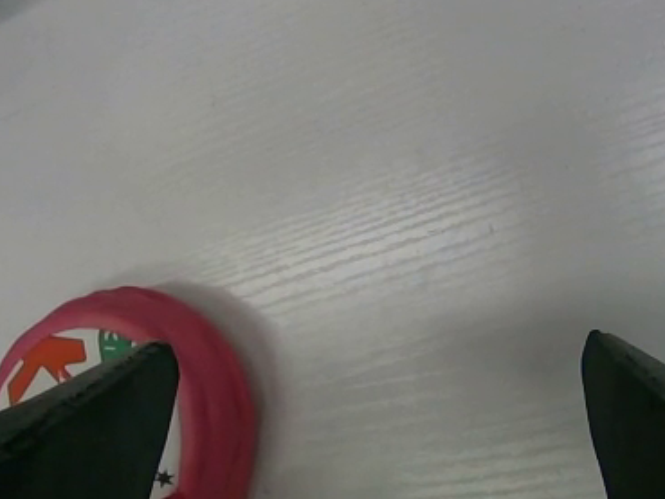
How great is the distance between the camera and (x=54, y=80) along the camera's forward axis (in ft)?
0.97

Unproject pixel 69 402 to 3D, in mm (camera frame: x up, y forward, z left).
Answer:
(-23, 110, 39)

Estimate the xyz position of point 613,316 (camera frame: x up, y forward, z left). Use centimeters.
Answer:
(-2.0, 21.0, -8.6)

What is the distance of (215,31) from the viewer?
0.873ft

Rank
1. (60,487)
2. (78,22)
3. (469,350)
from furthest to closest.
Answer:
(78,22) > (469,350) > (60,487)

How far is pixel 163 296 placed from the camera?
26.4cm

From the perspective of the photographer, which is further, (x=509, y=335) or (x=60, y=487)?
(x=509, y=335)

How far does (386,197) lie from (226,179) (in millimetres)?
62

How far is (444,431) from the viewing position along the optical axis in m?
0.23

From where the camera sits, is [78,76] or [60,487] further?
[78,76]

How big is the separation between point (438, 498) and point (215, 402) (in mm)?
82

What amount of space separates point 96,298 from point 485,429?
5.74 inches

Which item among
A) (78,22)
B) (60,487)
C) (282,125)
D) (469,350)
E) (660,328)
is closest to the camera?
(60,487)

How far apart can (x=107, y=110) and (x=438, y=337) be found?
0.16m

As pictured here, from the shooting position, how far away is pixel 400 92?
0.779 feet

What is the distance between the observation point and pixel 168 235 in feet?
0.90

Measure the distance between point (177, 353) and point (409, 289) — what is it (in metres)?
0.08

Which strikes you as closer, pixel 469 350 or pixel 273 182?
pixel 469 350

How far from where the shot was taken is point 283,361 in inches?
10.09

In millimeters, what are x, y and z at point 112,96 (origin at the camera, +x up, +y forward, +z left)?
(59, 285, 84)

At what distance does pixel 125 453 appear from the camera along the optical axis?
125mm

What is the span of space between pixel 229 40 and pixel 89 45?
2.50 inches

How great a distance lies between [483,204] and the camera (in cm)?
22.6
